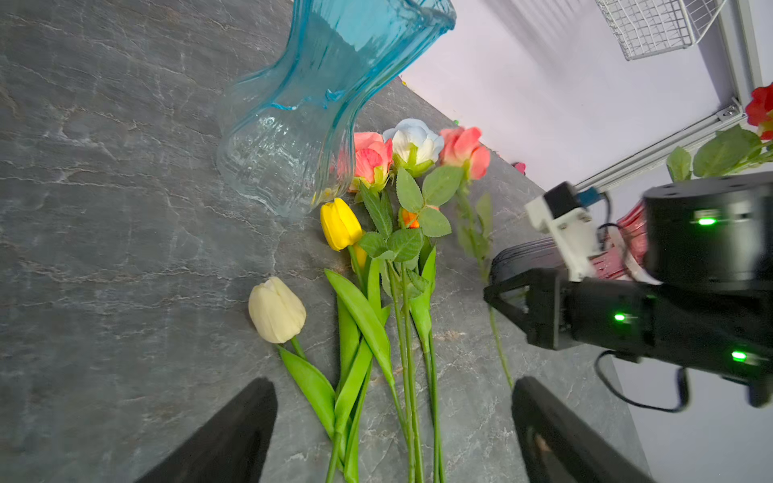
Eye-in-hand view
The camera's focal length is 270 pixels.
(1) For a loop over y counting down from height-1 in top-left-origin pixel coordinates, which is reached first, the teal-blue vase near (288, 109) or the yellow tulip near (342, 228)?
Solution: the yellow tulip
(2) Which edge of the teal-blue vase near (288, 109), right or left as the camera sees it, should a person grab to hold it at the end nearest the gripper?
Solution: right
